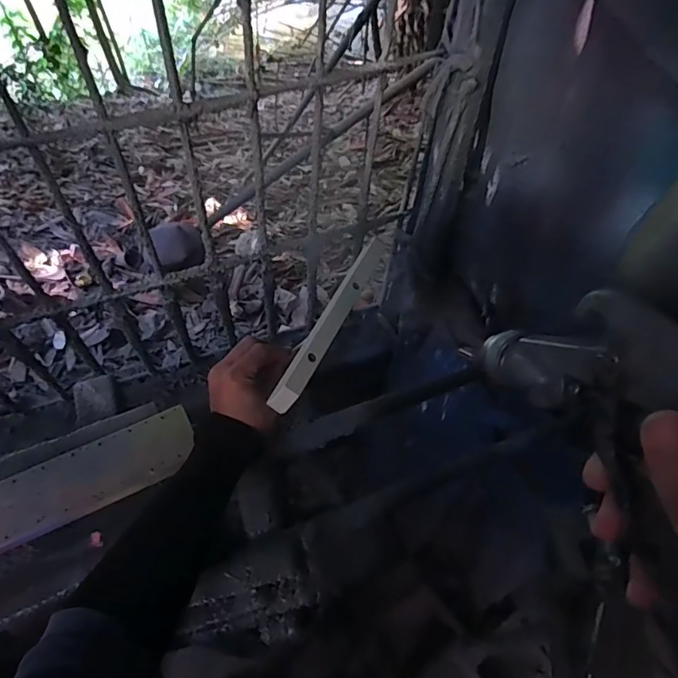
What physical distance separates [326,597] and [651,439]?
1.860 feet

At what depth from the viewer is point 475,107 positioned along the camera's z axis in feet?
2.601

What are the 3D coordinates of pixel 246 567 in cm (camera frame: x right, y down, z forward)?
(-12.2, 29.8, 59.2)

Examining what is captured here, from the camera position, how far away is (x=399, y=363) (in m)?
1.318

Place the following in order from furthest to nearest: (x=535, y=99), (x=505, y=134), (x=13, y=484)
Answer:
(x=505, y=134)
(x=535, y=99)
(x=13, y=484)

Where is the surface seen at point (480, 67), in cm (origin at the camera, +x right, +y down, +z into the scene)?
(19.8, -38.5, 74.9)

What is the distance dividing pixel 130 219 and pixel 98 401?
7.079ft

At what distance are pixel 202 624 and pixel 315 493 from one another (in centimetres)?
23.4

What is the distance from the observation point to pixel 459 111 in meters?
0.800

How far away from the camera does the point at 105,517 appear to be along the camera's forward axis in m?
0.552

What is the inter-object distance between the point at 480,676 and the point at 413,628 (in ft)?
0.621

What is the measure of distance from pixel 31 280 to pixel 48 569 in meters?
2.125

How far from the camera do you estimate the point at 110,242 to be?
2414 mm

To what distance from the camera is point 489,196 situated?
89.0 cm

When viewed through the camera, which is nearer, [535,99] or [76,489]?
[76,489]

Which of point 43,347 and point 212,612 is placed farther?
point 43,347

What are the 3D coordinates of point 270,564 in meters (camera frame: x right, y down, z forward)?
(-0.091, 0.296, 0.599)

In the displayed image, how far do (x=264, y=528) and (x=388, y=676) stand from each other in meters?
0.870

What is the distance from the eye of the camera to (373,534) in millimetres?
658

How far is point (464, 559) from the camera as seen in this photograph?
1.283 m

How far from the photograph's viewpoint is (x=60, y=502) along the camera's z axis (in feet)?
1.784

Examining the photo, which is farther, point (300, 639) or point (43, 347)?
point (43, 347)

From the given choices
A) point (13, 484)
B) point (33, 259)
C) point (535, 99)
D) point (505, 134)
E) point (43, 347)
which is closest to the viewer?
point (13, 484)
